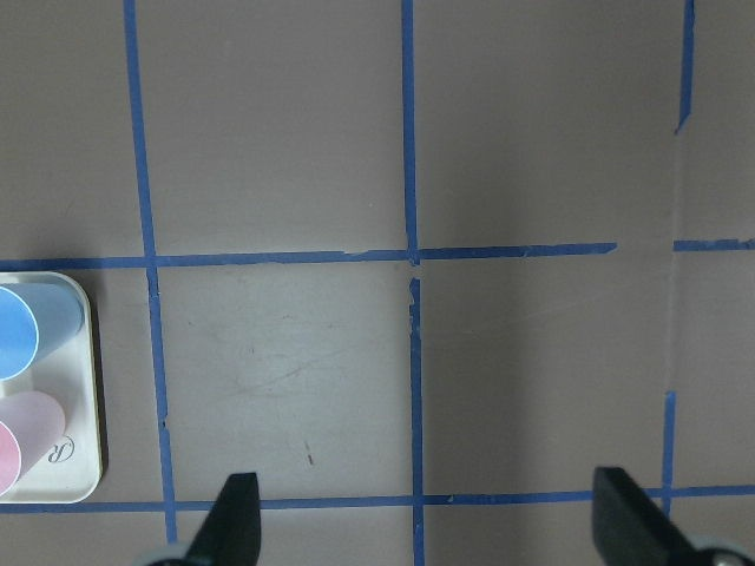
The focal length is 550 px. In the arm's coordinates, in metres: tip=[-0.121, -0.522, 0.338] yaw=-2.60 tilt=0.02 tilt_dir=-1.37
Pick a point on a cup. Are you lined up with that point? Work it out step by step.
Cup: at (40, 313)
Where the gripper would land: (394, 313)
Offset right in the image ≈ -0.280 m
Offset up in the image ≈ 0.018 m
Image right, in the arm's axes = (cos(yaw), sin(yaw)) = (cos(-2.60), sin(-2.60)) = (-0.857, -0.516)
Image up, in the arm's axes = (-sin(yaw), cos(yaw)) = (0.516, -0.857)
Move = offset right · image right + offset up · image up = -0.280 · (-0.857, -0.516) + 0.018 · (0.516, -0.857) = (0.249, 0.129) m
Goal = tip + move = (-0.121, -0.522) + (0.249, 0.129) = (0.128, -0.393) m
Distance to move = √(0.249² + 0.129²) = 0.280 m
Lined up (within 0.02 m)? 0.280 ≥ 0.02, so no
